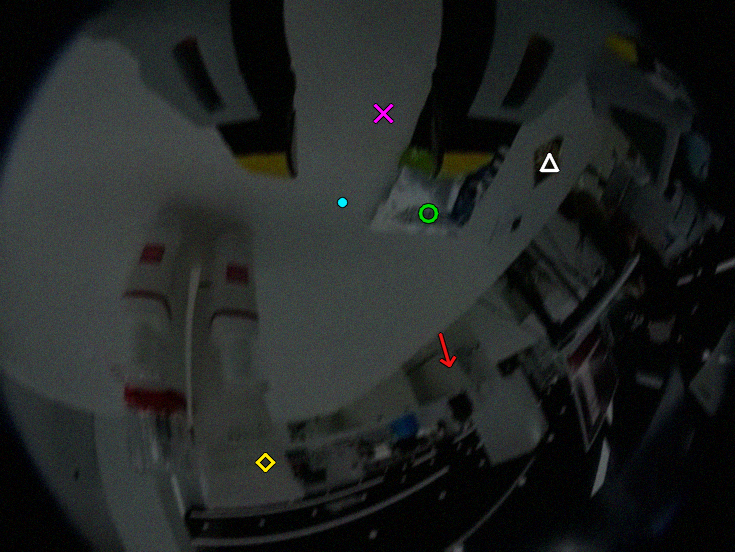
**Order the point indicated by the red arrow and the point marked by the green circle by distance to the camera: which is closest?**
The point marked by the green circle

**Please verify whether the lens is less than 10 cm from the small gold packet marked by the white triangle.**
No

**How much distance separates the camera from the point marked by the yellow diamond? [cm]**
9.9 cm

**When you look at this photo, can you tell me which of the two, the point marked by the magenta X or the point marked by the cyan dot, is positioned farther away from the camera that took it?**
The point marked by the cyan dot

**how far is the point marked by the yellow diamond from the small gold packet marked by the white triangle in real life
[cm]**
40.5 cm

